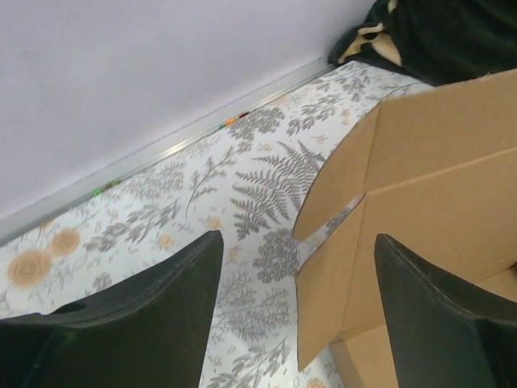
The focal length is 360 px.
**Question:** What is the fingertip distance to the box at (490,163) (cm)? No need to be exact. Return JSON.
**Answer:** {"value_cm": 14}

